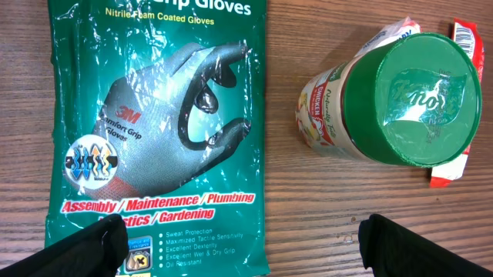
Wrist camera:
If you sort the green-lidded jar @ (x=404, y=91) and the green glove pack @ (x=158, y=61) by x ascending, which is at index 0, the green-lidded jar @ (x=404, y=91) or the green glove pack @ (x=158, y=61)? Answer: the green glove pack
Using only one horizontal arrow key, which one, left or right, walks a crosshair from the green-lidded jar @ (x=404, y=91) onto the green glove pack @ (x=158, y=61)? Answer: left
